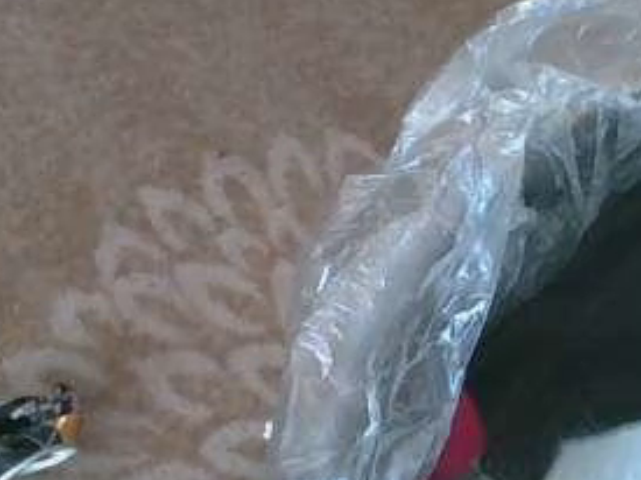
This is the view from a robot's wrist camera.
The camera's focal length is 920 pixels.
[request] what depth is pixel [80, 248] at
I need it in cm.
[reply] ~54.7 cm
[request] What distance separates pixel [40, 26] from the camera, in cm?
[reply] ~62.5 cm
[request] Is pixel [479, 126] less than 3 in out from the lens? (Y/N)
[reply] N
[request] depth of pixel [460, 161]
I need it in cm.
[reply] ~17.6 cm
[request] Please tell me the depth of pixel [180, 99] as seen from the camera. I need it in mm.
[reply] ~617 mm
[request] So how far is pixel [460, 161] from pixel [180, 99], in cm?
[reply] ~46.4 cm
